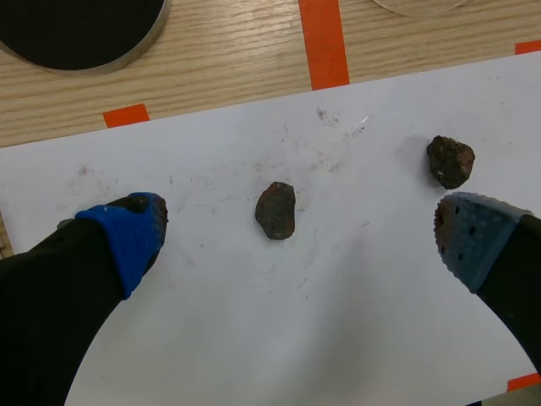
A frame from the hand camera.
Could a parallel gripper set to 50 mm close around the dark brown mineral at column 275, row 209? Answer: Yes
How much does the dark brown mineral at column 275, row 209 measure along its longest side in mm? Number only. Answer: 29
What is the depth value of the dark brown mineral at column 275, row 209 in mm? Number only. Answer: 162
